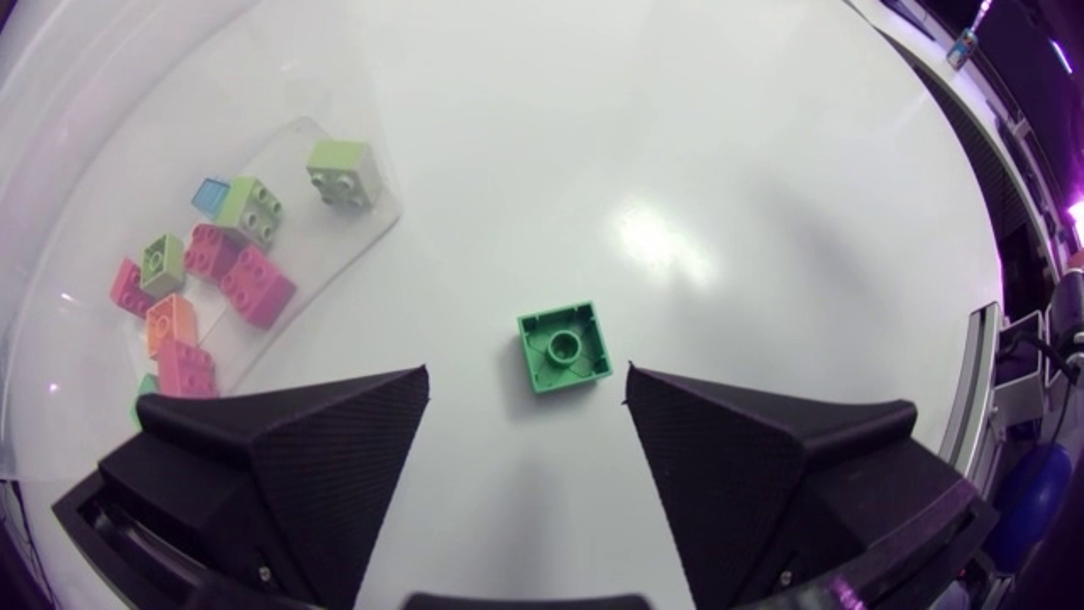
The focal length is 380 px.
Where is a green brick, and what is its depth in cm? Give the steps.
Position in the image: (566, 354)
Opposite edges: (525, 356), (601, 339)
Span in pixels = sqrt((601 - 525)**2 + (356 - 339)**2) = 78 px
True span ~ 3.2 cm
Distance = focal length * true span / span in pixels = 380 * 3.2 / 78 = 15.6 cm
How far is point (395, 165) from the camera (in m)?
0.21
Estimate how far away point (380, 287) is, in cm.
18.1
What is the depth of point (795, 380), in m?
0.16
